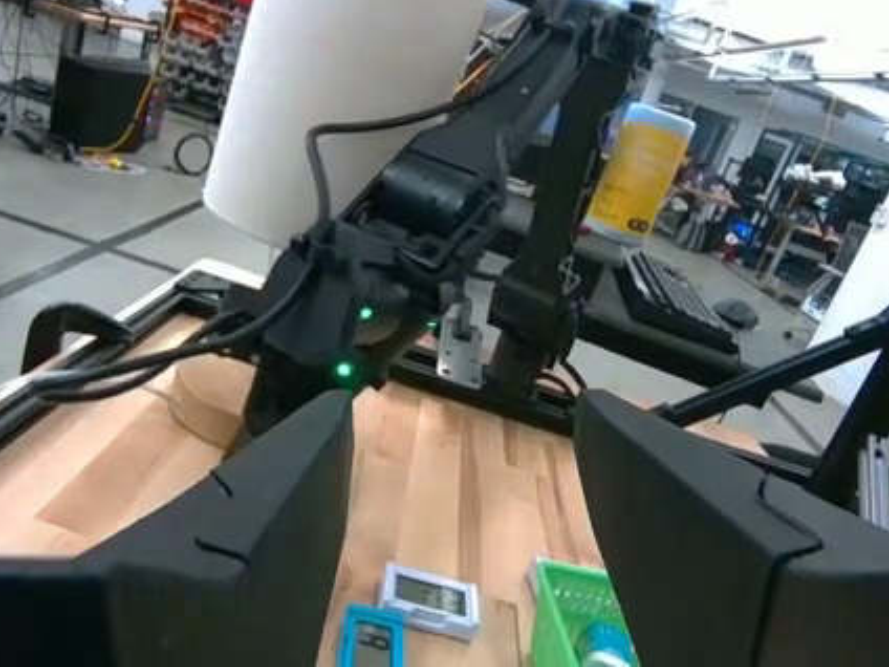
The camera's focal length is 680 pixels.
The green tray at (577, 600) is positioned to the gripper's right.
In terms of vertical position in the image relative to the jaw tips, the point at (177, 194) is further up.
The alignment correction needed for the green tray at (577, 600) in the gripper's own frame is 9.4 cm to the right and 26.4 cm down.
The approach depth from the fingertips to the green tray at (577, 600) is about 23.3 cm.
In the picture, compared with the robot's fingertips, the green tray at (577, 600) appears lower.
